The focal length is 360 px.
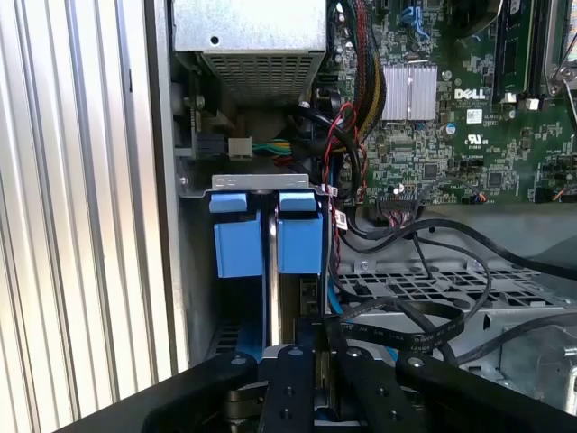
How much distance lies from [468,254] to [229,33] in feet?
0.92

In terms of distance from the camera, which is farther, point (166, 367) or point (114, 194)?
point (166, 367)

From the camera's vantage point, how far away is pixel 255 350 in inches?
9.00

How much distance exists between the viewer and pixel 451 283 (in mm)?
292

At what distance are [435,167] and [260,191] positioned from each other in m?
0.20

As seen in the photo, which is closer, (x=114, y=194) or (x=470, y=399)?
(x=470, y=399)

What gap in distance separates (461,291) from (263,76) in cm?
21.4

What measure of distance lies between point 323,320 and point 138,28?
11.34 inches

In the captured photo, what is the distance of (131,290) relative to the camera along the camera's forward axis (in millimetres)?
326

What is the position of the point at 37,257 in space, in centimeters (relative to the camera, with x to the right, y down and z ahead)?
(-22.3, 3.2, 31.5)

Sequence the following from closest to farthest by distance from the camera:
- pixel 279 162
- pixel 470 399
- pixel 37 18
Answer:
pixel 470 399 < pixel 279 162 < pixel 37 18

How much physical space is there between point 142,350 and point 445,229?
304mm

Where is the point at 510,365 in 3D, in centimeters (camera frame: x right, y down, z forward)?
(14.9, 9.6, 23.6)

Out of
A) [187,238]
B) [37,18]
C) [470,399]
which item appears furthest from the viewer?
[37,18]

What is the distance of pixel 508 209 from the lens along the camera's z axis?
1.069 feet

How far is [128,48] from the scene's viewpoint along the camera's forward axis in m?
0.30

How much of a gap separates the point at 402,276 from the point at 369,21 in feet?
0.67

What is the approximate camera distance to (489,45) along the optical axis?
0.29 meters

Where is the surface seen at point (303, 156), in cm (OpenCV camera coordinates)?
(1.1, -4.5, 24.6)

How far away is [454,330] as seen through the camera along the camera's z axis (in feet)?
0.57

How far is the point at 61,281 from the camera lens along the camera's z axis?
0.32 meters

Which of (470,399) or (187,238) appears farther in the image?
(187,238)

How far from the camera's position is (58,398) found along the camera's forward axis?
33.6 cm
